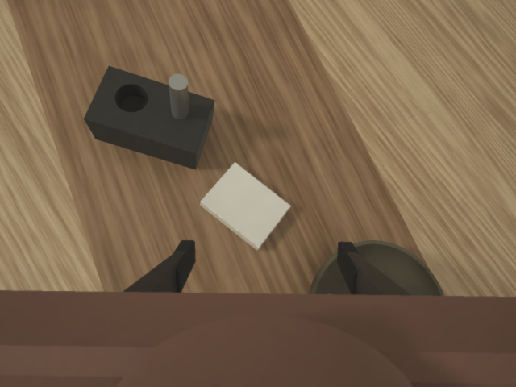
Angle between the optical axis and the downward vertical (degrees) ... 19°
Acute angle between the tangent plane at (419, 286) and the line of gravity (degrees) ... 22°
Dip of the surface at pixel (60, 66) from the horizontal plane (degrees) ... 0°
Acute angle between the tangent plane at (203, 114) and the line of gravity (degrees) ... 90°
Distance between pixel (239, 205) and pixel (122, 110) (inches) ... 4in
